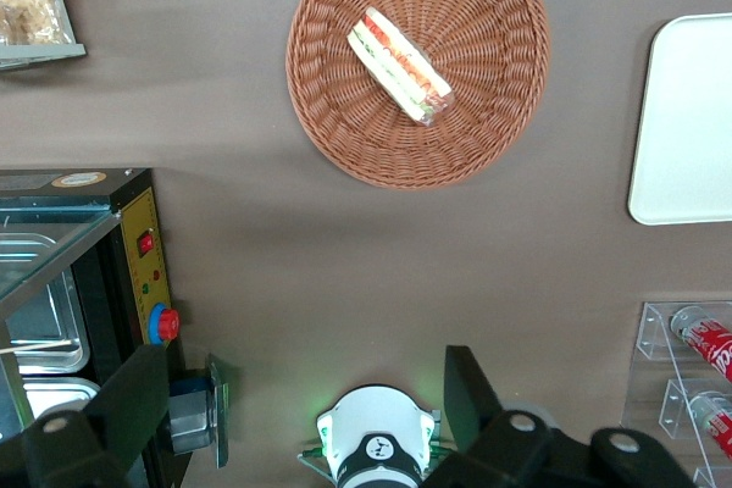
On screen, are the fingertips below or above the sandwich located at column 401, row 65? In the picture, the fingertips are below the sandwich located at column 401, row 65.
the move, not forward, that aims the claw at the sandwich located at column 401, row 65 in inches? Pointing the fingers straight at the sandwich located at column 401, row 65 calls for a shift of 2.9in right and 5.4in up.
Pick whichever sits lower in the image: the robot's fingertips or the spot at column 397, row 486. In the image, the spot at column 397, row 486 appears lower than the robot's fingertips.
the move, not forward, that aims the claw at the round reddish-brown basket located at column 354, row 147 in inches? Pointing the fingers straight at the round reddish-brown basket located at column 354, row 147 calls for a shift of 1.0in right and 1.9in up.
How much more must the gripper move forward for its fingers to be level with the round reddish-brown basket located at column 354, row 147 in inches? Ignoring sideways offset, the round reddish-brown basket located at column 354, row 147 is ahead of the fingertips along the approach axis by 17.4in.
